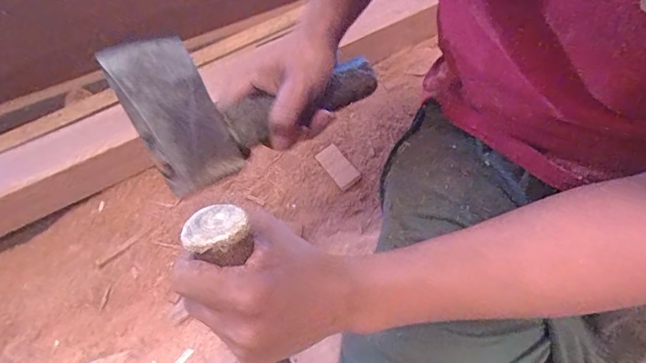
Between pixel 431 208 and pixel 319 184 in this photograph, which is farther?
pixel 319 184

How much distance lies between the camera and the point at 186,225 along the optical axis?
275 mm

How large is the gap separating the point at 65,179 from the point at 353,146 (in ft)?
1.482

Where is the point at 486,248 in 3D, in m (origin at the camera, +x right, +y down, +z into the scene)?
(0.102, 0.042, 0.283)

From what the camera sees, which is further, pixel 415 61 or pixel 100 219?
pixel 415 61

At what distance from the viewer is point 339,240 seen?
0.672 meters

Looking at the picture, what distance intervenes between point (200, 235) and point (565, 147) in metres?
0.290

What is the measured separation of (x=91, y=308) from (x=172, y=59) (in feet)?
1.519

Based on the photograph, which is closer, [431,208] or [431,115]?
[431,208]

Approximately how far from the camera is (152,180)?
0.747 meters

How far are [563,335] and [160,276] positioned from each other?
20.58 inches

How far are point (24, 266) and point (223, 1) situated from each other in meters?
1.072

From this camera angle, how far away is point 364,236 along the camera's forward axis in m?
0.662

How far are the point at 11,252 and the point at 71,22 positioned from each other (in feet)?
2.631

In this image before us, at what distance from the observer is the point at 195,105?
1.126ft

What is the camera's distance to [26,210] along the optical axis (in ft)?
2.276

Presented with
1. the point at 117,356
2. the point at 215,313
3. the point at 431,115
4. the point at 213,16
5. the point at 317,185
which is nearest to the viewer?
the point at 215,313

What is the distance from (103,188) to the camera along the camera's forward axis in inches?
29.42

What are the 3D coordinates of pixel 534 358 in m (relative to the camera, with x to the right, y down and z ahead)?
(0.176, 0.146, 0.375)

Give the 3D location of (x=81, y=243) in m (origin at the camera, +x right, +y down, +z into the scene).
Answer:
(-0.376, 0.096, 0.704)

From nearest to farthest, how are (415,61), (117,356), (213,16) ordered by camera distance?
(117,356), (415,61), (213,16)

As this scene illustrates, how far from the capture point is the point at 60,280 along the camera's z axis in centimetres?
67.5

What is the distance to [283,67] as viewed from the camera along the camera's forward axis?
0.371 meters
